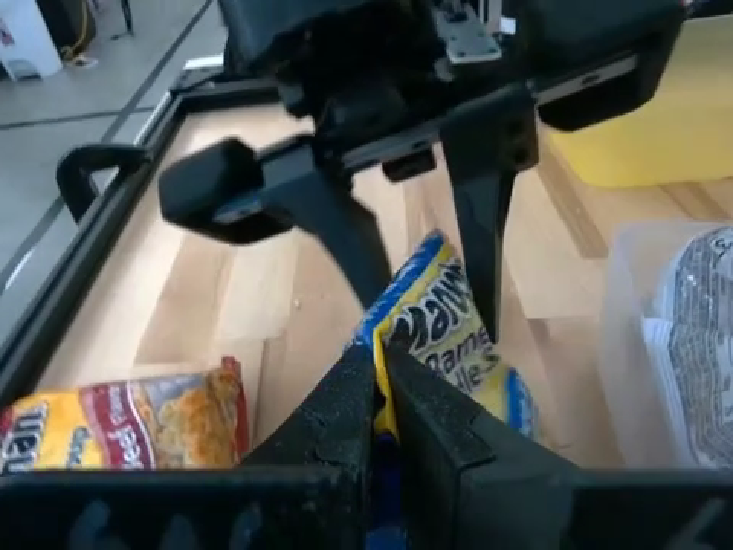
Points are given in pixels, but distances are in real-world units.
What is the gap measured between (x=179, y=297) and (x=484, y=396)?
0.752 feet

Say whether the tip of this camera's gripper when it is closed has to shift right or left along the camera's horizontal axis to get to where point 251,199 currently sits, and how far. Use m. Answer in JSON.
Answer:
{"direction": "left", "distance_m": 0.049}

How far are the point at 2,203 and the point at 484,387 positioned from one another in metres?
2.659

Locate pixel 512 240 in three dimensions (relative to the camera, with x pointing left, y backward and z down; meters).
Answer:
(-0.092, -0.324, -0.022)

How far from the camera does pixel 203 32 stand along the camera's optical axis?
375.9 centimetres

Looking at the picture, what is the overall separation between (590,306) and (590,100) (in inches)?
4.95

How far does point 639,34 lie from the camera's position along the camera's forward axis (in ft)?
0.490

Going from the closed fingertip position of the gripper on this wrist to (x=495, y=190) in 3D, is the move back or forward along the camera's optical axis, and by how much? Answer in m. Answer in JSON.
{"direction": "forward", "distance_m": 0.055}

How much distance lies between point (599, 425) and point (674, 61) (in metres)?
0.339

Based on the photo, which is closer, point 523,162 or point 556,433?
point 523,162

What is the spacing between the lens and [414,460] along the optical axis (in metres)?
0.076

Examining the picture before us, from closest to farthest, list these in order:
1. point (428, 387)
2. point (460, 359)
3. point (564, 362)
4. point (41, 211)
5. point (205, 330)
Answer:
point (428, 387) → point (460, 359) → point (564, 362) → point (205, 330) → point (41, 211)

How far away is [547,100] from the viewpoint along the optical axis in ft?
0.603

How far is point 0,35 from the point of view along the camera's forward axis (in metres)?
3.198

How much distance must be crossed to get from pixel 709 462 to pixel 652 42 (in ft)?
0.401

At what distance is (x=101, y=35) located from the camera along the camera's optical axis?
399.8 cm

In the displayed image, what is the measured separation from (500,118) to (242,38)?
0.081 m

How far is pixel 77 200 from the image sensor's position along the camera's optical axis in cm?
40.7

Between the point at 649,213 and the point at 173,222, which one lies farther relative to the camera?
the point at 649,213

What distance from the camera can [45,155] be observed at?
2490 millimetres

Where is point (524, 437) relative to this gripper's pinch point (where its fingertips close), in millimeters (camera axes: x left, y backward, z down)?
(-19, 42, 2)

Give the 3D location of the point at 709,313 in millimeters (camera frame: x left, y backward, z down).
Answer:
(-113, -170, 13)

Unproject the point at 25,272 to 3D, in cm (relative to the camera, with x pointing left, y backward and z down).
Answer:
(128.0, -175.5, -0.9)

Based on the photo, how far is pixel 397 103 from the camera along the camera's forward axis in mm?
169

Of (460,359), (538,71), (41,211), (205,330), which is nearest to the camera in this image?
(460,359)

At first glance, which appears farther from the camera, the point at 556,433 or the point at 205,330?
the point at 205,330

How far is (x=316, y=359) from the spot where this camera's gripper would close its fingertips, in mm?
157
